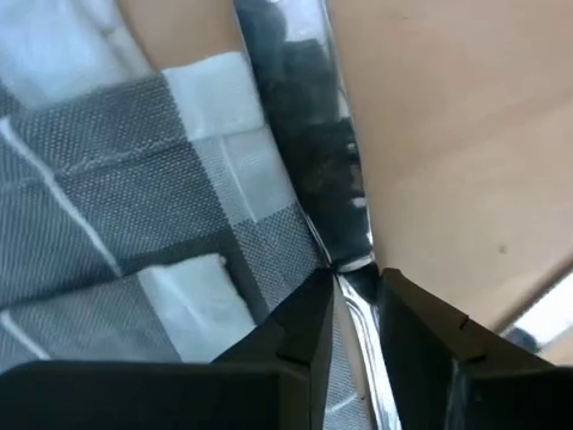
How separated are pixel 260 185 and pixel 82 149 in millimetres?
38

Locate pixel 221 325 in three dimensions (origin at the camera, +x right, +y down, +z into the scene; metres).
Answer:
(-0.017, 0.030, 0.105)

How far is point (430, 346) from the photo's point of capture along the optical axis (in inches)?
2.46

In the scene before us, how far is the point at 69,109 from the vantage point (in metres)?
0.080

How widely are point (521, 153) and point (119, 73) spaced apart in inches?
3.78

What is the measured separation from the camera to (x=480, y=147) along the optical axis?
9.4 cm

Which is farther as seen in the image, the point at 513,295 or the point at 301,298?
the point at 513,295

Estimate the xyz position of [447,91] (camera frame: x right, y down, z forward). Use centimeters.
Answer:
(3.7, -2.9, 8.8)

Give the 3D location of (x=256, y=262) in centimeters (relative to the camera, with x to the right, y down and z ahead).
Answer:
(-0.8, 1.2, 10.0)

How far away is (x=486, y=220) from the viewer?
10.3cm

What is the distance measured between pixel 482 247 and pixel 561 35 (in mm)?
56

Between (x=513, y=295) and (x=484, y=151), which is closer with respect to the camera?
(x=484, y=151)

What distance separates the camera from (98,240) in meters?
0.092

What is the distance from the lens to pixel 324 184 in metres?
0.093

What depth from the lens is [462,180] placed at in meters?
0.098

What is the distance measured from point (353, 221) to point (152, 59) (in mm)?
58

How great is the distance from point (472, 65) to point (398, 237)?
0.147 feet

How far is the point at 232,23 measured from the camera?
0.078m

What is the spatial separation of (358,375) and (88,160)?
0.096m

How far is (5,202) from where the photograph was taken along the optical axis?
0.085 metres
